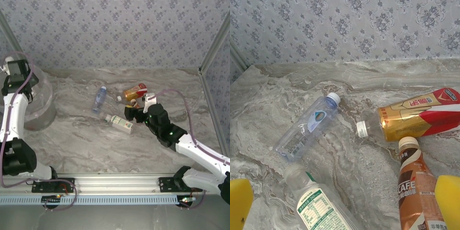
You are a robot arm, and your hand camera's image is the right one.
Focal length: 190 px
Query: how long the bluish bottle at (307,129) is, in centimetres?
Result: About 17.9 centimetres.
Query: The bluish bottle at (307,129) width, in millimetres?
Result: About 55 millimetres.
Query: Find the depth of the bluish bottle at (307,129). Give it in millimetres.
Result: About 374 millimetres.
